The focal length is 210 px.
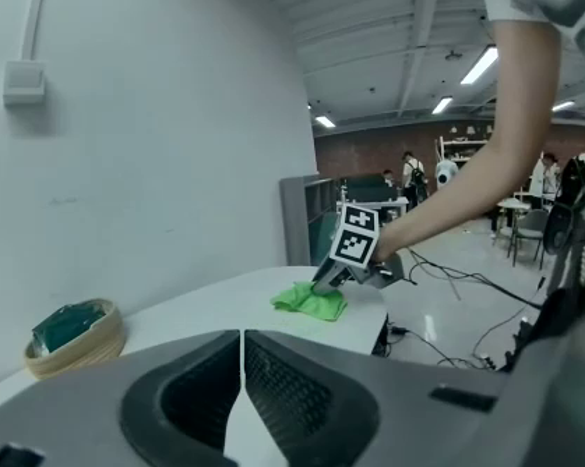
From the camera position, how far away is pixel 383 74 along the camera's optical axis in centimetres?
305.7

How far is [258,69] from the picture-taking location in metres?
0.99

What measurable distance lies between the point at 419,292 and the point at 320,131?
4.26 m

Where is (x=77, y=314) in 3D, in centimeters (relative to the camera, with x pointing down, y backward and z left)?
(17.0, -25.9, 40.2)

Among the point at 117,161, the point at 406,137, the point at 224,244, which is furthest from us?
the point at 406,137

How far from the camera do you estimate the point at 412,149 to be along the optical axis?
5.03m

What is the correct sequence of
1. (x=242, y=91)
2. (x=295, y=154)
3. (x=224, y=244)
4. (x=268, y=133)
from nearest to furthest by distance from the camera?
(x=224, y=244) < (x=242, y=91) < (x=268, y=133) < (x=295, y=154)

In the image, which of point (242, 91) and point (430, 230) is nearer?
point (430, 230)

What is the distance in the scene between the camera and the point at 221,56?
2.305ft

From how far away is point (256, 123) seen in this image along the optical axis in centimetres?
96.8

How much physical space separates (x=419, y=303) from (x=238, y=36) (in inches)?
104.25

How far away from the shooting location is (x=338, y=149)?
530.7cm

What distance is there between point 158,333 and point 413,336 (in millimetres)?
1927

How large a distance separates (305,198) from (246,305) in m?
0.82

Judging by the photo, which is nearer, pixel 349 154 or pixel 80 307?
pixel 80 307

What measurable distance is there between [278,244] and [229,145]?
2.074 ft

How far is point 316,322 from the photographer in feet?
1.40

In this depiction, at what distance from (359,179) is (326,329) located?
3571 millimetres

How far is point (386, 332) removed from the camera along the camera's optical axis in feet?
4.44

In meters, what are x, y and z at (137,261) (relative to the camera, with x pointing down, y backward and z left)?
(0.079, -0.448, 0.398)

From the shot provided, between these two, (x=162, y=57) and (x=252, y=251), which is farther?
(x=252, y=251)

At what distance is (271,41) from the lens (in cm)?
114.9

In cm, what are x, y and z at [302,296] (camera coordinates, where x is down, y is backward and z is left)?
(13.6, -45.5, -2.4)
